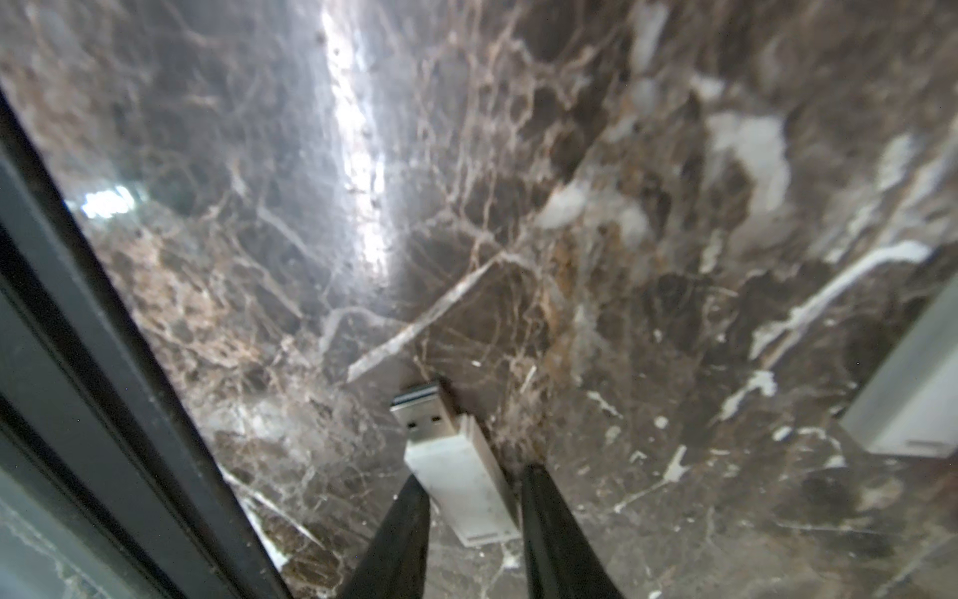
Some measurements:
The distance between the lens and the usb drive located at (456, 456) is 8.1 cm.
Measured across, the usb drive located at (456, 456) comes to 2.0 cm.
